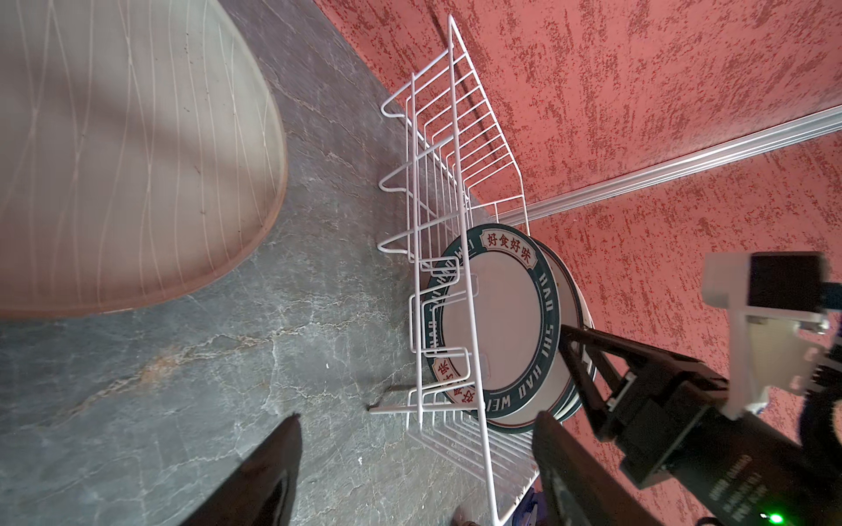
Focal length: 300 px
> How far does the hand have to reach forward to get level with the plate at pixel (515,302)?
0.173 metres
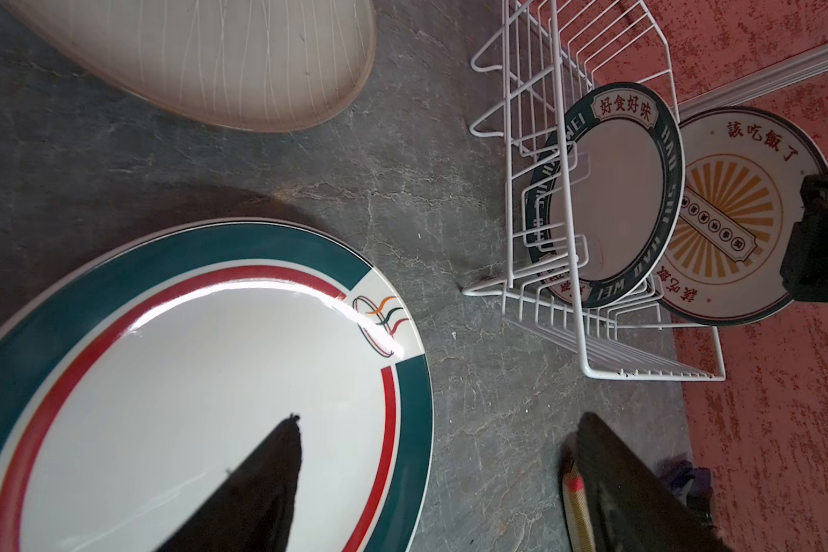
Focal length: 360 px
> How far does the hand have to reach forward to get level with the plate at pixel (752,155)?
0.261 metres
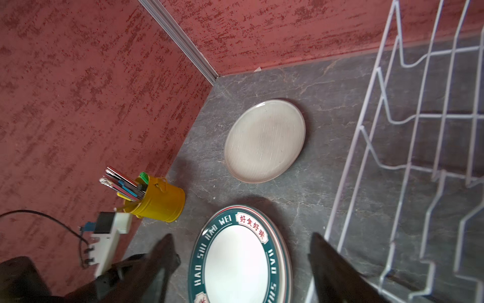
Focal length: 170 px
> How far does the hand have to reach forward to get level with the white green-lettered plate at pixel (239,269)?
0.123 metres
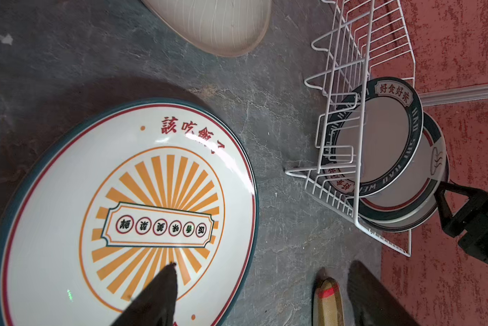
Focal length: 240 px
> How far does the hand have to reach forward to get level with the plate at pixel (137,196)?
0.083 metres
